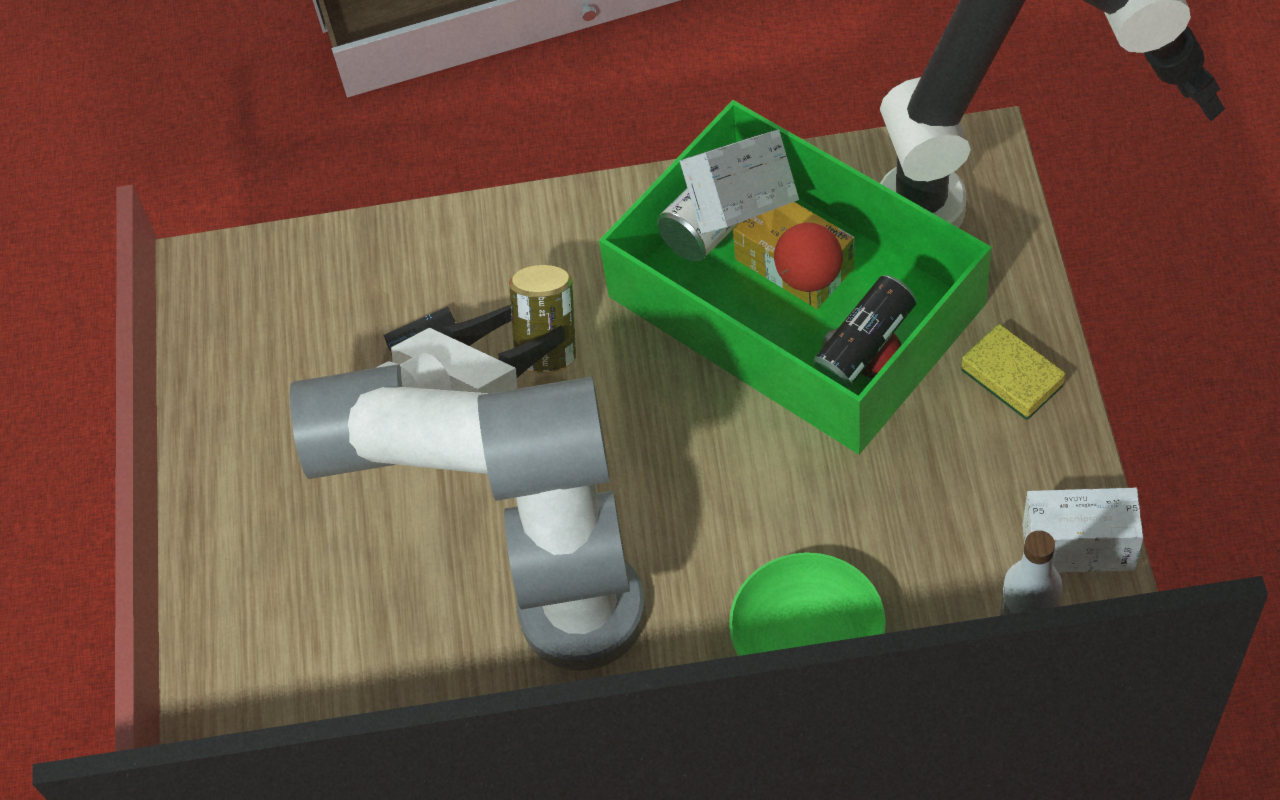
Calculate the distance from the bowl at (804, 604) to the box at (1088, 527). No need to be exact. Reply in plain English.
Answer: Just about 0.3 metres.
Compared with the bowl at (804, 604), is the point at (69, 469) closer to the camera?
Answer: no
What depth would a depth sensor at the camera report for the point at (783, 281)? No need to be exact. Reply in plain English.
Answer: Estimated at 2.6 metres.
What's the camera depth reading for the point at (801, 258)? No need to be exact. Reply in plain English.
Answer: About 2.5 metres from the camera.
Compute the depth of the can at (543, 312) in camera coordinates. No need to be exact. Reply in plain English.
Answer: The depth is 2.5 metres.
